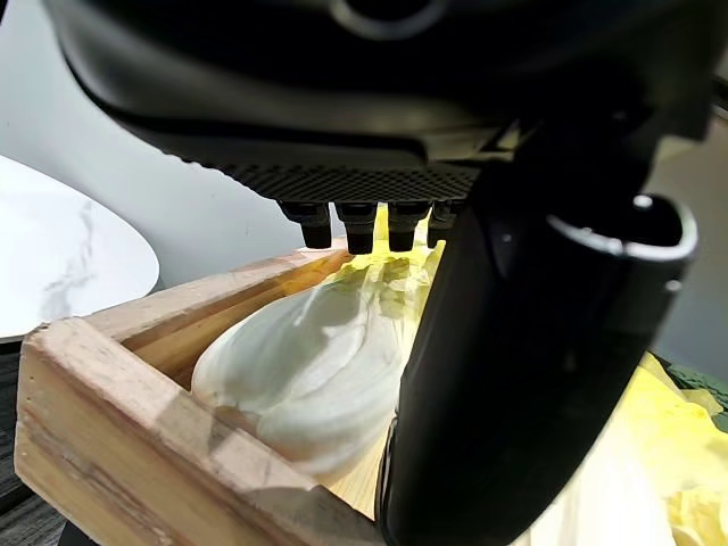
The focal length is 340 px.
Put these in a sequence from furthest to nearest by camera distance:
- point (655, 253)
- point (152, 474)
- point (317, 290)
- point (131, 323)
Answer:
point (317, 290)
point (131, 323)
point (152, 474)
point (655, 253)

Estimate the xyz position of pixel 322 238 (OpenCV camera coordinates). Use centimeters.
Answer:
(-2.7, -2.2, 15.4)

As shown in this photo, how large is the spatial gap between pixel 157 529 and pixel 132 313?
6.6cm

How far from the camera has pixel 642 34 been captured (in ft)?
0.127

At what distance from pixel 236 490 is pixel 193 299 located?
8.2 centimetres

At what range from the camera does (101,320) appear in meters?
0.108

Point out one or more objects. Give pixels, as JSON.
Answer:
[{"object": "pale napa cabbage", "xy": [313, 381]}]

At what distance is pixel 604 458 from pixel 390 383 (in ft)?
0.370

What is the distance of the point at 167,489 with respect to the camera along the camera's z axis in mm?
86

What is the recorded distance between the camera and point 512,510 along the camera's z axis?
2.28 inches

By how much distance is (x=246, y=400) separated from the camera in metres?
0.102

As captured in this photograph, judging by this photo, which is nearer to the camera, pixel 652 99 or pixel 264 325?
pixel 652 99

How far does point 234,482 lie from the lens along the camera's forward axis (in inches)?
3.24

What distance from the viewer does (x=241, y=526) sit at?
82 mm

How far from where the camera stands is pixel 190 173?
2.514 feet

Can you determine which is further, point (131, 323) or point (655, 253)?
point (131, 323)

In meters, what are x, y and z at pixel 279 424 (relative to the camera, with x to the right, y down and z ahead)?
(-0.029, 0.039, 0.098)

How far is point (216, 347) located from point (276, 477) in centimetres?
5.3
